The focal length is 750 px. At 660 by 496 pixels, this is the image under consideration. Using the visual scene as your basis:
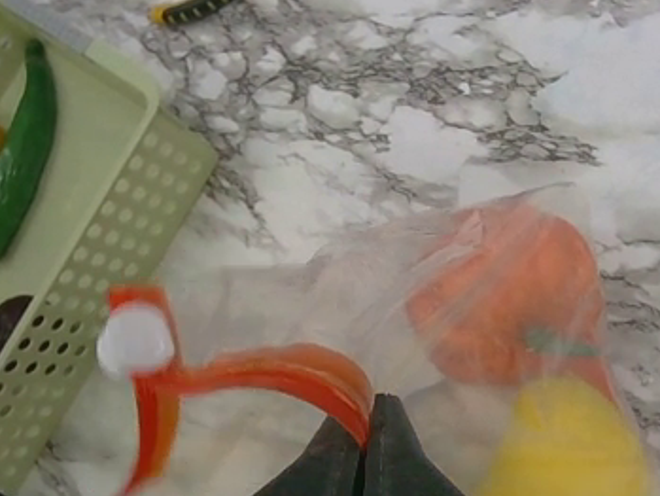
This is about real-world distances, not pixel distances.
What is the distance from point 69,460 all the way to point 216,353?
12.4 centimetres

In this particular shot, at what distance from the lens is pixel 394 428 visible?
0.388ft

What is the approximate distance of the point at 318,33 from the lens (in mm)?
486

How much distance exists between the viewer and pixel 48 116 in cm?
54.0

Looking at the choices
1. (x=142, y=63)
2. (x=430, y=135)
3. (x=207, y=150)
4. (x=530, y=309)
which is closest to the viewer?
(x=530, y=309)

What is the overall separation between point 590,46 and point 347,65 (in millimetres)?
147

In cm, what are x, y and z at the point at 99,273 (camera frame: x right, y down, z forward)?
(-13.2, 1.6, 44.3)

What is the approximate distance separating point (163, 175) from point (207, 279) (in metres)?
0.070

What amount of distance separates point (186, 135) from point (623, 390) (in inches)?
11.07

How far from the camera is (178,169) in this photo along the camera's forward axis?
45.6 centimetres

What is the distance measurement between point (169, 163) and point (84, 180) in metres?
0.108

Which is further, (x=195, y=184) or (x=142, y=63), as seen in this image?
(x=142, y=63)

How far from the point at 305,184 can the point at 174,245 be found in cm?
9.6

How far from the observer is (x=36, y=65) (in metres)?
0.551

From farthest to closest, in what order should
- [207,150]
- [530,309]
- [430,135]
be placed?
[207,150] → [430,135] → [530,309]

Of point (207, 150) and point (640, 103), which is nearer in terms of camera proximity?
point (640, 103)

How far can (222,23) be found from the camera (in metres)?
0.517

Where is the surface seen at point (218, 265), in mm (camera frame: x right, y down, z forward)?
(-68, 12, 472)

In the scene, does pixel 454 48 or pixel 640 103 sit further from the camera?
pixel 454 48

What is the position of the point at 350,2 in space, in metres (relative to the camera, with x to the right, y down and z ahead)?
(0.014, -0.153, 0.482)

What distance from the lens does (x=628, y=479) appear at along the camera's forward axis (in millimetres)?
240

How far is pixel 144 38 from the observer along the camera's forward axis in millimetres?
539

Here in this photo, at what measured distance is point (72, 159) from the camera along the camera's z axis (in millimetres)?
534
